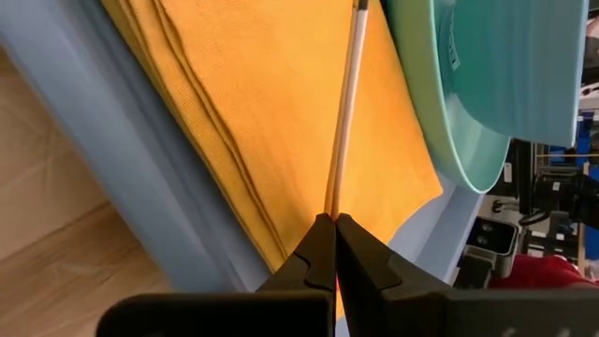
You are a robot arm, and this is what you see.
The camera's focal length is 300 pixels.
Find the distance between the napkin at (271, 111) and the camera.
About 10.2 cm from the camera.
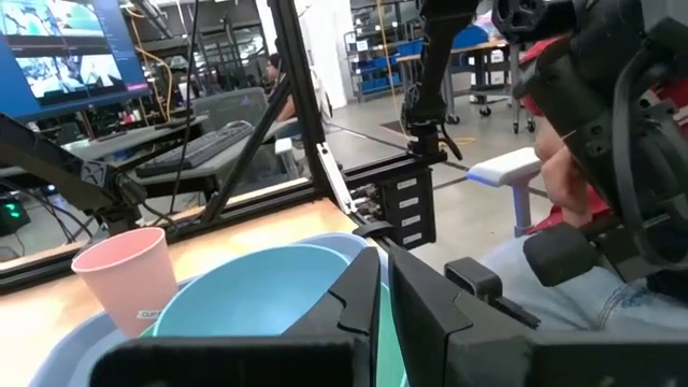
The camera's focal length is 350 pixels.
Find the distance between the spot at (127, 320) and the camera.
About 34.4 cm from the camera.
